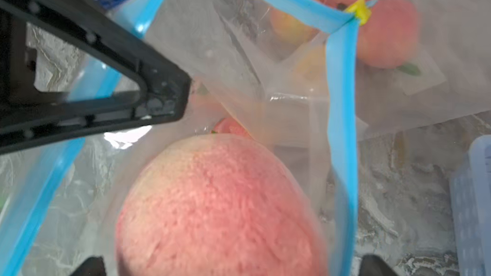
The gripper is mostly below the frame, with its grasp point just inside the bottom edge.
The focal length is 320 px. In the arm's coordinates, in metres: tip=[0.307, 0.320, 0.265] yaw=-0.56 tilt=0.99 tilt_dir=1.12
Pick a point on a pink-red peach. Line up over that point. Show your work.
Pink-red peach: pixel (220, 256)
Going straight down, the gripper lands at: (235, 275)
Gap right in the image ≈ -0.001 m
Gap up in the image ≈ 0.003 m
Image right, in the arm's axes = (cos(yaw), sin(yaw)) = (cos(-0.56), sin(-0.56)) = (0.847, -0.531)
Image up, in the arm's axes = (-sin(yaw), cos(yaw)) = (0.531, 0.847)
Move = gap right × image right + gap up × image up = -0.001 × (0.847, -0.531) + 0.003 × (0.531, 0.847) = (0.001, 0.003) m
Goal = tip + move = (0.307, 0.320) + (0.001, 0.003) = (0.308, 0.323) m
Distance to move = √(0.001² + 0.003²) = 0.003 m
Lined up before the move (within 0.02 m)? 0.003 < 0.02, so yes
